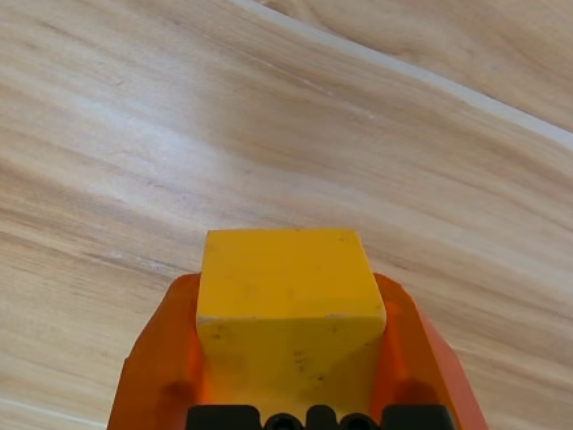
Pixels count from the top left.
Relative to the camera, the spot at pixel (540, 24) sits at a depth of 8.3 in.
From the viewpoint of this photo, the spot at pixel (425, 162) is 8.9 in away.
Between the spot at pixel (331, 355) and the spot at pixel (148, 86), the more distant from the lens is the spot at pixel (148, 86).
